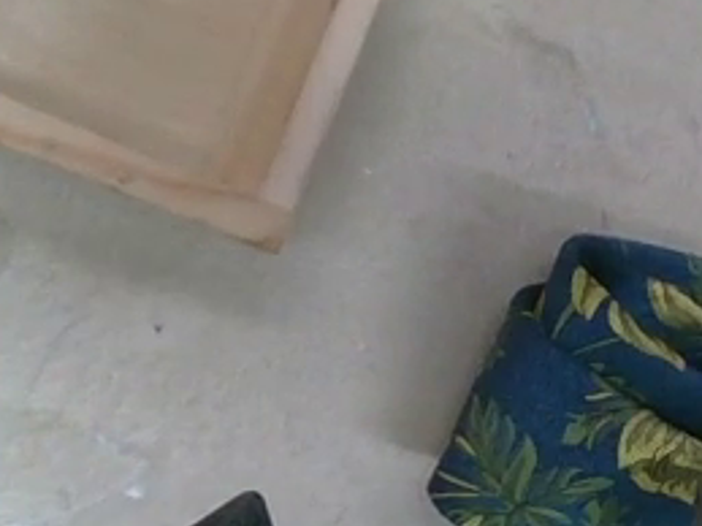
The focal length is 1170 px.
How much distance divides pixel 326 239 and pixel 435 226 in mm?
23

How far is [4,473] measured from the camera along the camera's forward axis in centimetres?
22.5

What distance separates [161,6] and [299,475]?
3.72 inches

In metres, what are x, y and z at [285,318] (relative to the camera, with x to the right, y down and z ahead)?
(-0.012, 0.011, 0.238)

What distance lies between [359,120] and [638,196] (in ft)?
0.221

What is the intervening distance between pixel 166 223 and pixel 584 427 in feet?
0.286

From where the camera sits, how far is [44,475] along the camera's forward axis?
0.745 feet

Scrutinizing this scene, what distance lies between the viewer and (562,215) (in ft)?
0.832

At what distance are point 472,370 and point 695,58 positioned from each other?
0.088 metres

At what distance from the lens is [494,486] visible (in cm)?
22.3

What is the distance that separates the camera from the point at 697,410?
21.2 centimetres

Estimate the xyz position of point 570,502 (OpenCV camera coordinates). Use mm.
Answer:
(42, 46, 217)

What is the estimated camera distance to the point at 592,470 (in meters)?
0.214

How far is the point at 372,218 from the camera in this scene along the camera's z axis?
24.1cm

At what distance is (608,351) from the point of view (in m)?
0.213

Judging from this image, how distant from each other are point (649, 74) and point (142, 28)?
10.9cm

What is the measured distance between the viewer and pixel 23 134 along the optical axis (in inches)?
6.64

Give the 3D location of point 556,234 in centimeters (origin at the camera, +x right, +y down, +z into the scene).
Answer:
(4.6, -0.6, 25.4)
